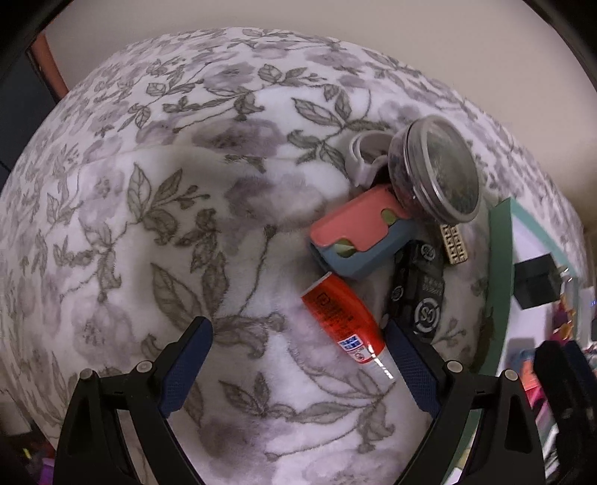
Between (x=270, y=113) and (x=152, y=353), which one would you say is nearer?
(x=152, y=353)

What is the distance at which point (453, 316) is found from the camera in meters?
0.137

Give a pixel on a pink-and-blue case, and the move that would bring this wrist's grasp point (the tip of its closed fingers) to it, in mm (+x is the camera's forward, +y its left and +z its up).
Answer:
(360, 235), offset (-3, -36, 47)

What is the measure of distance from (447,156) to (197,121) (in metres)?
0.206

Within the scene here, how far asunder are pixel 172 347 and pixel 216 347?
0.047 m

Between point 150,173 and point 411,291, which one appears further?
point 150,173

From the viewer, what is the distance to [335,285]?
11.6cm

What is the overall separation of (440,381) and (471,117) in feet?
1.125

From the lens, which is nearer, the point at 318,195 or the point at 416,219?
the point at 416,219

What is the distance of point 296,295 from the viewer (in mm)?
136

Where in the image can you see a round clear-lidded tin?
[435, 174]

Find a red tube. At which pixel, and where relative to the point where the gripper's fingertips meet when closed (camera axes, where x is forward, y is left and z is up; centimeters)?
(341, 323), offset (-1.8, -2.3, 0.1)

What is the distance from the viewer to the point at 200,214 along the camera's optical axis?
0.145 meters

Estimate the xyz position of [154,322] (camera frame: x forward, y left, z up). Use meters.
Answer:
(0.124, 0.093, -0.043)

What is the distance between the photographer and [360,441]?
0.364 ft

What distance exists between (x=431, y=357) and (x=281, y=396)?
88 millimetres

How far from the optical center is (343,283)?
0.118 m

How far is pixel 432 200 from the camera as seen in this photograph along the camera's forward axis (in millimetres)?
103

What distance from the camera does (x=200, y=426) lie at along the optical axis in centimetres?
10.7

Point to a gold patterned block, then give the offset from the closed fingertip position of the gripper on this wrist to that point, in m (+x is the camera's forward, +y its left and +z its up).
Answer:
[453,244], offset (0.007, -0.113, 0.043)

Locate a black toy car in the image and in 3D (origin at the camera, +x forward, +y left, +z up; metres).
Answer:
[420, 289], at (0.115, -0.069, -0.019)

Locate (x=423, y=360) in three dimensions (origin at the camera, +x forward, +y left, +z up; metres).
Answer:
(0.074, -0.050, -0.041)
